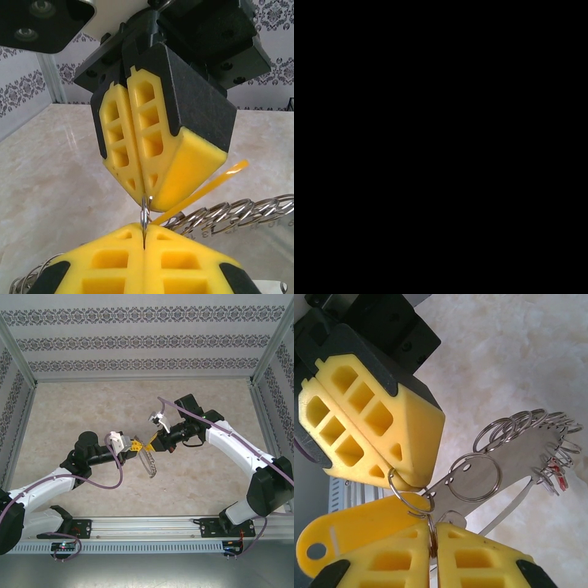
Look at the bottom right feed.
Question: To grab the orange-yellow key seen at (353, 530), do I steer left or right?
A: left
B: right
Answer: A

